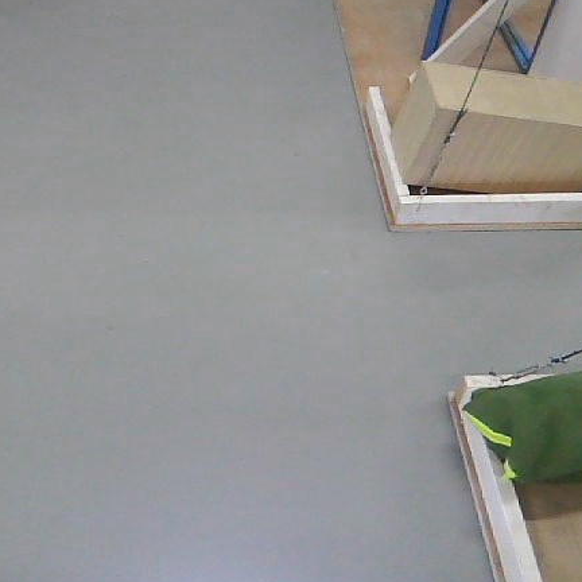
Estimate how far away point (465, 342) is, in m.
1.578
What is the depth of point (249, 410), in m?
1.461
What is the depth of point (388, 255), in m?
1.742
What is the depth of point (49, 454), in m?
1.406
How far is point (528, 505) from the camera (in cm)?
128.8
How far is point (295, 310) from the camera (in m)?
1.632
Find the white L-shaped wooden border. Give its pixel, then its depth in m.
(543, 206), 1.772 m
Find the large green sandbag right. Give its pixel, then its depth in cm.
(571, 425), 122.6 cm
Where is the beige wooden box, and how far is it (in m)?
(454, 125), 1.648 m
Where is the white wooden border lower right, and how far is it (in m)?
(496, 500), 1.240 m
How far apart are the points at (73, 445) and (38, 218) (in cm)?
73.2
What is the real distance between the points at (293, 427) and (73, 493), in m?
0.474
